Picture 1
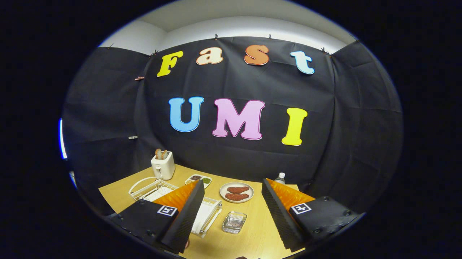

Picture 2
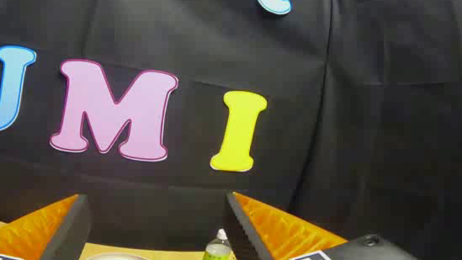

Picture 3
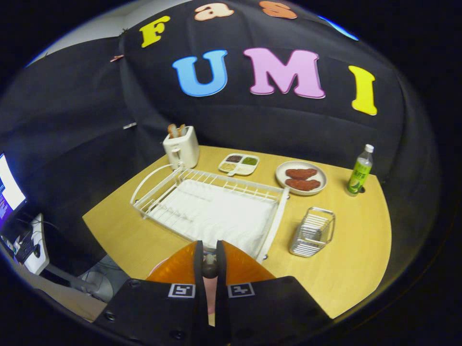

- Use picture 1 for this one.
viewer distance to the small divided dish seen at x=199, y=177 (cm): 74.1
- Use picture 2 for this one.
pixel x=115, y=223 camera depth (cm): 77.5
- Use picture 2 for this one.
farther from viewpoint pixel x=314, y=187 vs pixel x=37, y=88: pixel x=314, y=187
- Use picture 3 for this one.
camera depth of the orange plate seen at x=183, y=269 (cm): 8.2
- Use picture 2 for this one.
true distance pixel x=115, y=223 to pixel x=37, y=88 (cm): 53.6
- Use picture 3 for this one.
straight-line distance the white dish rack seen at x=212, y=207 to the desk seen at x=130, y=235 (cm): 28.1
